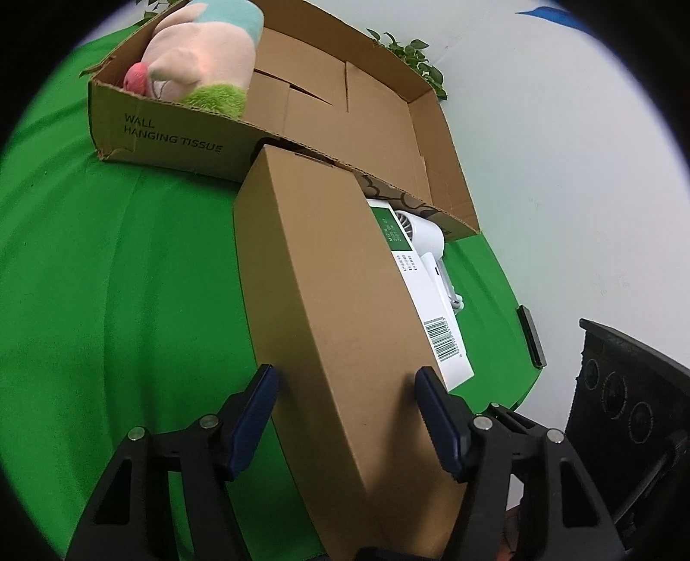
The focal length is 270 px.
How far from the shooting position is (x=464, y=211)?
1.139 feet

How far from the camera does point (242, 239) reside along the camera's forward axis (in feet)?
0.511

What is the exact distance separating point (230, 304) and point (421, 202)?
194mm

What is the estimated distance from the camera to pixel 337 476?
0.093m

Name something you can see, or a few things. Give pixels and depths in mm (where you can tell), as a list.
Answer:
- pink plush pig (203,56)
- long closed carton (341,311): 119 mm
- green cloth (108,281)
- open tray box (173,138): 118 mm

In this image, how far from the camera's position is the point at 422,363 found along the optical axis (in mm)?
129

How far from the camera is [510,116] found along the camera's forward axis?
1.983 ft

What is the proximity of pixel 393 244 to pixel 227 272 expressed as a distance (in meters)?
0.126

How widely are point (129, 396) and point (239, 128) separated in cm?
15.8

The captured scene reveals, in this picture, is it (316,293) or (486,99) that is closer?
(316,293)

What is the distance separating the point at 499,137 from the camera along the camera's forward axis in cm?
65.3

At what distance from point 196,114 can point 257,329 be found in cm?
13.1

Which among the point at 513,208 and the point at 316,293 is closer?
the point at 316,293

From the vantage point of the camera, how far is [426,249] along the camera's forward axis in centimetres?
24.7

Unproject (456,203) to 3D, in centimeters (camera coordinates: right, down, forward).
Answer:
(16.5, -14.1, 35.7)

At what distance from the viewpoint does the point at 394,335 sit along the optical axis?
0.424 ft

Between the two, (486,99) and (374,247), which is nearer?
(374,247)

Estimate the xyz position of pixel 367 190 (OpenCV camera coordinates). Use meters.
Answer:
(0.018, -0.090, 0.210)
